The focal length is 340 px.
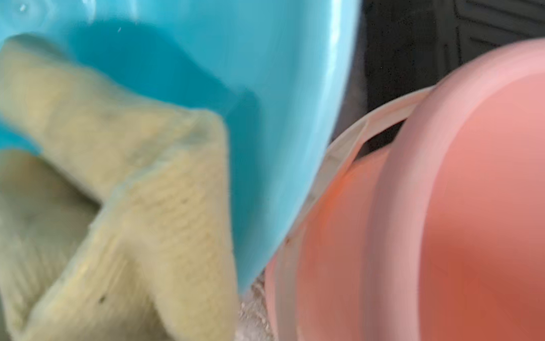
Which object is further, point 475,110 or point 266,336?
point 266,336

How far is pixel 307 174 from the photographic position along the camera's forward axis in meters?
0.086

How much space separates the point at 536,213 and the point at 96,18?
0.939ft

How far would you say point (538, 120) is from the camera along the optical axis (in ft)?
0.667

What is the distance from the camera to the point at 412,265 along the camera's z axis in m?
0.117

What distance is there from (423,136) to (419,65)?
0.188 meters

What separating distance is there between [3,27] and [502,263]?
13.34 inches

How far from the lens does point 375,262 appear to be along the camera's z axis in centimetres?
12.0

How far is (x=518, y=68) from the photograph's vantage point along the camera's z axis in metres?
0.151

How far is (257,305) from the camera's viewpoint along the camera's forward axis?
278 mm

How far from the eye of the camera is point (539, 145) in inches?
8.76

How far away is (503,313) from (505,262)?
0.034 metres

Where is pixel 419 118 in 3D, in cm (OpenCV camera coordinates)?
(5.2, -1.8, 13.6)

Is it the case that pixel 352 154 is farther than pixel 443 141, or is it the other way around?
pixel 352 154

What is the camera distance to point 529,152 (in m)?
0.230

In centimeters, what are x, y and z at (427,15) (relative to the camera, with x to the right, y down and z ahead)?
(12.4, -12.0, 30.3)
